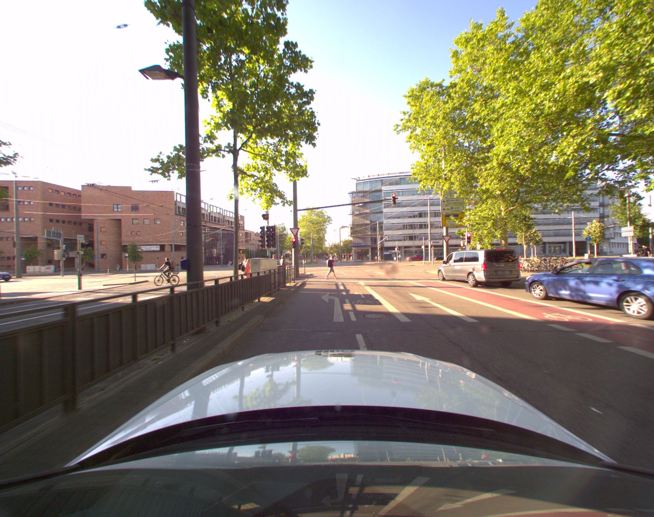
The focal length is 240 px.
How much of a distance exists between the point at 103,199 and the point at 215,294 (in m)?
80.1

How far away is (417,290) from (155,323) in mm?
10093

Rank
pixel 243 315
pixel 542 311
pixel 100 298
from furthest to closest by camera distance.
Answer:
pixel 542 311 → pixel 243 315 → pixel 100 298

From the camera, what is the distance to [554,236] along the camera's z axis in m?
70.2

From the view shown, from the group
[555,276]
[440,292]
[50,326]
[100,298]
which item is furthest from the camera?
[440,292]

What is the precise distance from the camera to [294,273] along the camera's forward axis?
15100 mm

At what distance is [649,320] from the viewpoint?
5.59 meters

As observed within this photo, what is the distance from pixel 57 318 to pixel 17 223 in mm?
88806

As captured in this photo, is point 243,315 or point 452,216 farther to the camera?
point 452,216

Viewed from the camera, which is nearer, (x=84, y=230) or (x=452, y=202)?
(x=452, y=202)

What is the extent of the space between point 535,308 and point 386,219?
221ft

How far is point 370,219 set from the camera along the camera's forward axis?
246ft

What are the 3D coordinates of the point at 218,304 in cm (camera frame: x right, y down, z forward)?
(-240, 99, 517)

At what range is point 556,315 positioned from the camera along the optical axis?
6.15 meters

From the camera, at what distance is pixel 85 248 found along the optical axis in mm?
56289

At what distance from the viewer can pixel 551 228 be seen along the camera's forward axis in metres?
70.3

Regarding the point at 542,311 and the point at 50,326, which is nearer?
the point at 50,326

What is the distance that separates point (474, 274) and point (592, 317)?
20.7 feet

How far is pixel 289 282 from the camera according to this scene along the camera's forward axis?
1450cm

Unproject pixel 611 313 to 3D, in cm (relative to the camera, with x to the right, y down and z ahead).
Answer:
(711, 142, 623)

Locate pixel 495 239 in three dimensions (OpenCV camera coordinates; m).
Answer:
(13.19, -1.42, 19.70)

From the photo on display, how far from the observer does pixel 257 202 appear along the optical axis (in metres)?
10.5

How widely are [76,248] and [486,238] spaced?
7872 cm
